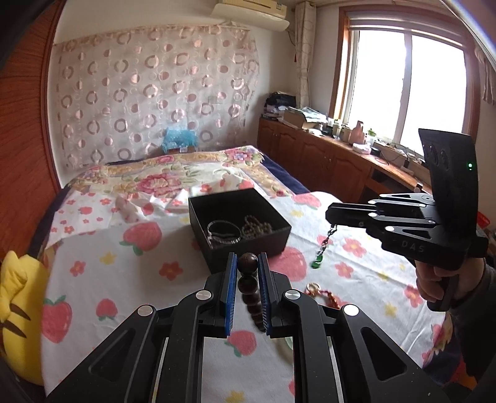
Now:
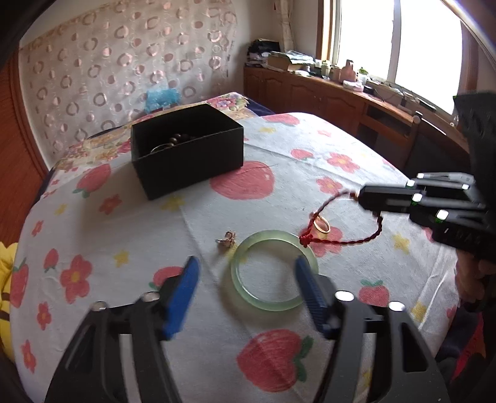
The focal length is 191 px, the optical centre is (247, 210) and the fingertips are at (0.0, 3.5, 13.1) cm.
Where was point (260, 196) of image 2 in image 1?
[298, 279]
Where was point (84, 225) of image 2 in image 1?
[144, 284]
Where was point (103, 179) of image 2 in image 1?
[155, 239]
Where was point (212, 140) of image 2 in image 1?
[269, 237]
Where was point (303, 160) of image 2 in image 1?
[326, 247]
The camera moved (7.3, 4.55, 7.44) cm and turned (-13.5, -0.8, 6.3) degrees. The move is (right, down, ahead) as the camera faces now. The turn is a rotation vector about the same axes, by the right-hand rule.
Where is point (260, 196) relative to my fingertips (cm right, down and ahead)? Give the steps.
In image 1: (298, 279)
Lens distortion: too large to triangulate
Estimated depth ≈ 20.8 cm
Right of the camera = (x − centre x) × depth / focal length = (260 − 247) × 20.8 / 191 = 1.4 cm
Down from the camera = (y − centre y) × depth / focal length = (196 − 210) × 20.8 / 191 = -1.5 cm
From the fingertips = (right, down, depth) − fingertips = (1.4, -1.5, 20.8) − (0.0, 3.5, 13.1) = (1.4, -5.0, 7.7) cm
Would the fingertips close on that exact spot? no
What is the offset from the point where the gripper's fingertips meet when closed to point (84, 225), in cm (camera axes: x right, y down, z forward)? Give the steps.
In image 1: (144, 284)
Lens distortion: too large to triangulate
Estimated depth ≈ 17.4 cm
Right of the camera ≈ -20.6 cm
Down from the camera ≈ 1.8 cm
From the fingertips = (right, down, depth) − fingertips = (-20.6, 1.8, 17.4) − (0.0, 3.5, 13.1) = (-20.6, -1.7, 4.3) cm
Would the fingertips close on that exact spot? no
